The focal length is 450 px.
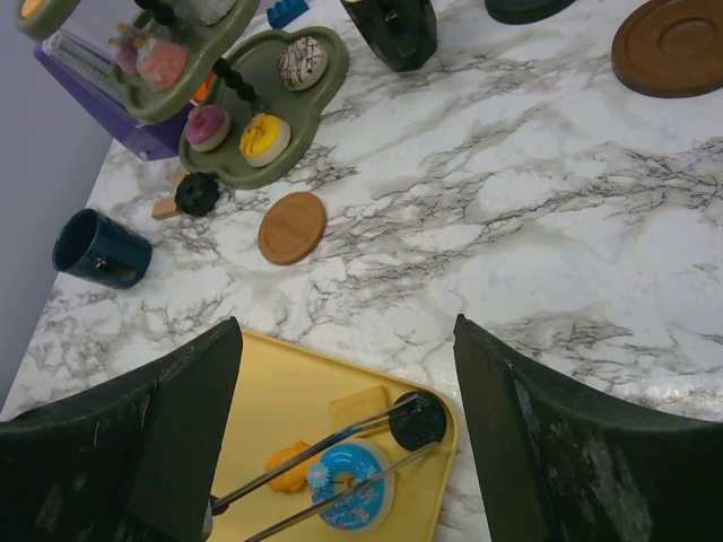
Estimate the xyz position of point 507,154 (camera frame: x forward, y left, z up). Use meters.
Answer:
(0.414, -0.134, 0.112)

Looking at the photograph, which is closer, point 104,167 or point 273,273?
point 273,273

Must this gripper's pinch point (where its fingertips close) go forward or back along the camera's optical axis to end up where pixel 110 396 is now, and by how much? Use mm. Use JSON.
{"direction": "back", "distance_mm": 64}

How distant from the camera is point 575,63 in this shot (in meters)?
0.416

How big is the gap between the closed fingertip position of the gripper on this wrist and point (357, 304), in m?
0.281

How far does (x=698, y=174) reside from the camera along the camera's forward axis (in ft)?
1.086

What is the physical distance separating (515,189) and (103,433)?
38.4 cm

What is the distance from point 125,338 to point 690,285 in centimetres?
61.1

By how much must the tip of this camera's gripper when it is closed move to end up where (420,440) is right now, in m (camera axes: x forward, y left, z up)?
(0.191, -0.049, -0.109)

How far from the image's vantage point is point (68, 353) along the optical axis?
2.059 feet

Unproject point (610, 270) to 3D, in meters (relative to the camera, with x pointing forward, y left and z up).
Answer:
(0.335, -0.187, 0.002)

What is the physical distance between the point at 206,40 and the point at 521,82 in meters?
0.333

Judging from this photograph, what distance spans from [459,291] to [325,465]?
0.590ft

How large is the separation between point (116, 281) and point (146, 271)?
3.9 centimetres

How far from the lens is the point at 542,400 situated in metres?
0.081

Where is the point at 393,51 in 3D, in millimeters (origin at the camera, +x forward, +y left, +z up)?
(479, -32, 241)

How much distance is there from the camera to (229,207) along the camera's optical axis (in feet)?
1.891

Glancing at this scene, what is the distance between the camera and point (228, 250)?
1.793 ft

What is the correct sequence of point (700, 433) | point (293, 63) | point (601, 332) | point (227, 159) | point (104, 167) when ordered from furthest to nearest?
point (104, 167) → point (227, 159) → point (293, 63) → point (601, 332) → point (700, 433)

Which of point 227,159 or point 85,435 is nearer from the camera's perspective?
point 85,435

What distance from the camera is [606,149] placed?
37.1 cm

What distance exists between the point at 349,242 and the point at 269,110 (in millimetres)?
261

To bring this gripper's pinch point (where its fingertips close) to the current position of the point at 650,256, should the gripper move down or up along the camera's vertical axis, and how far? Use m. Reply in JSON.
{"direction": "up", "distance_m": 0.032}

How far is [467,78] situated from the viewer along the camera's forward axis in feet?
1.544

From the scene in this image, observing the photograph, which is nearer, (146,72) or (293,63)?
(146,72)

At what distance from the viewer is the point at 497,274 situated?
14.77 inches

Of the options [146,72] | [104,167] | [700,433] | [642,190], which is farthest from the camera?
[104,167]
